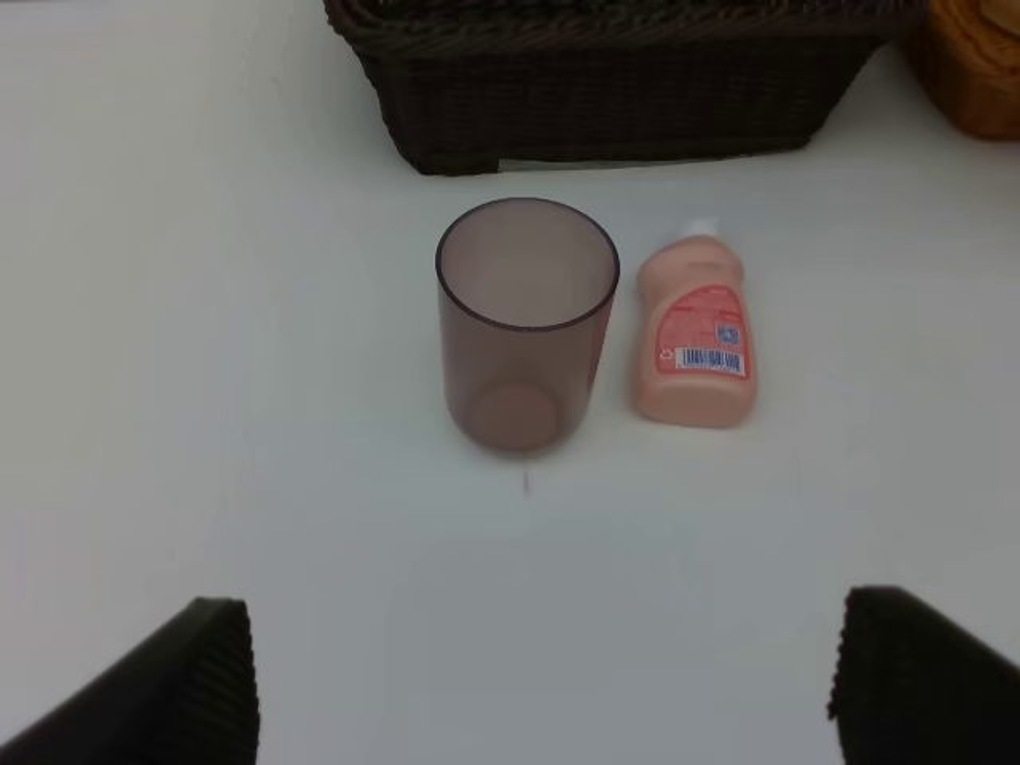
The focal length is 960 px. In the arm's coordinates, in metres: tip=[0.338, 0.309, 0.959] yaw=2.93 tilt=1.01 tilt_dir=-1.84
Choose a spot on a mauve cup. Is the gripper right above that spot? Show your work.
Mauve cup: at (526, 319)
Going straight down, the gripper lands: below the picture
Gap right in the picture ≈ 0.016 m
Gap up in the picture ≈ 0.187 m
Picture right, in the arm's axes = (cos(yaw), sin(yaw)) = (cos(2.93), sin(2.93)) = (-0.978, 0.210)
Picture up, in the arm's axes = (-sin(yaw), cos(yaw)) = (-0.210, -0.978)
Move = gap right × picture right + gap up × picture up = 0.016 × (-0.978, 0.210) + 0.187 × (-0.210, -0.978) = (-0.055, -0.180) m
Goal = tip + move = (0.338, 0.309) + (-0.055, -0.180) = (0.283, 0.129) m
Distance to move = √((-0.055)² + (-0.180)²) = 0.188 m
Lined up (within 0.02 m)? 0.188 ≥ 0.02, so no
